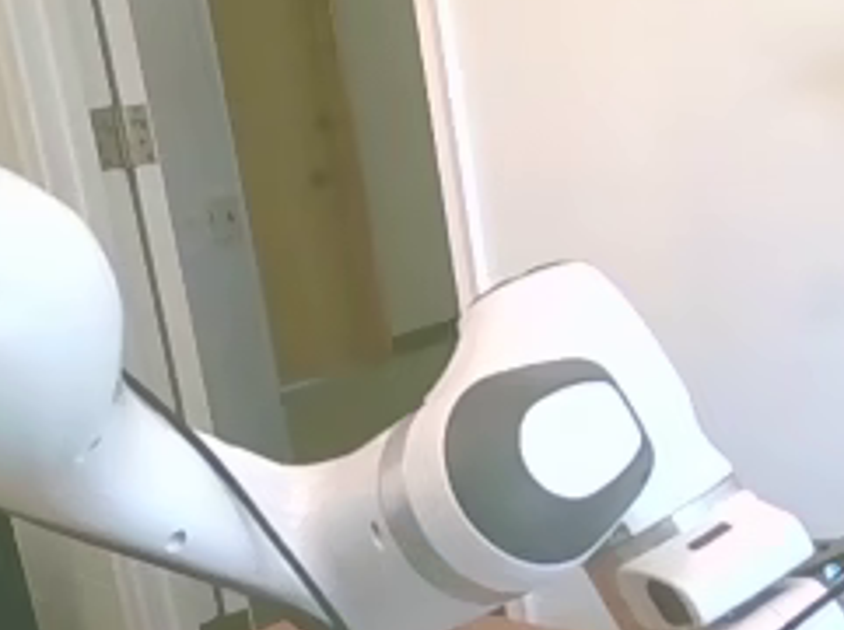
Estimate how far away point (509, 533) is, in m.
0.553
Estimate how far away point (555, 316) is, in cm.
62.6
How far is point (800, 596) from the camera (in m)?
0.585
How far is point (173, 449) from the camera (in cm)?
58.9
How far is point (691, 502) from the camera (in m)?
0.632
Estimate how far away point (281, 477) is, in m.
0.633
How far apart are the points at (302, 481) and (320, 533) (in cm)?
3.2
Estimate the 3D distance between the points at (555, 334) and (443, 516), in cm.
11.0
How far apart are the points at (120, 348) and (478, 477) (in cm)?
14.5
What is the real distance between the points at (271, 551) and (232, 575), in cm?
2.0
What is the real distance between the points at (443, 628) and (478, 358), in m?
0.124
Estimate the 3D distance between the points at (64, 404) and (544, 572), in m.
0.205
